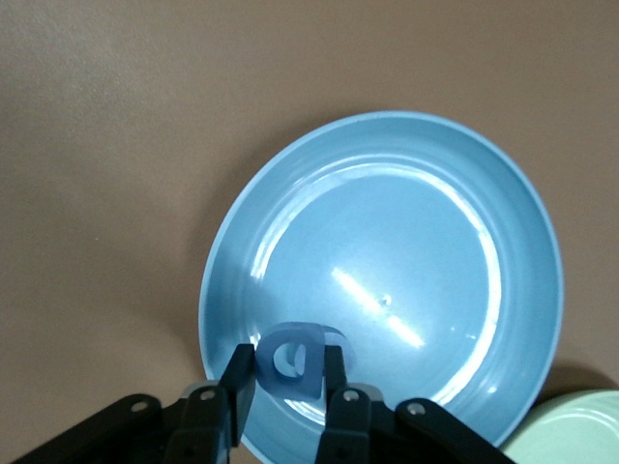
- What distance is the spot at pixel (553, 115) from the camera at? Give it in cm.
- Looks like 23.5 centimeters.
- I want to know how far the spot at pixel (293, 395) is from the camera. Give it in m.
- I'd estimate 0.148 meters.
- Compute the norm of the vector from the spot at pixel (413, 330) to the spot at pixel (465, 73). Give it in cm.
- 15.3 centimeters or so.
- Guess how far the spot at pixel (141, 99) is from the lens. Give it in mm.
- About 179 millimeters.
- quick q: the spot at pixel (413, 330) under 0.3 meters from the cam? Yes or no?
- yes
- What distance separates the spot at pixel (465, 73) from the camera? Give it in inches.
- Its depth is about 8.6 inches.
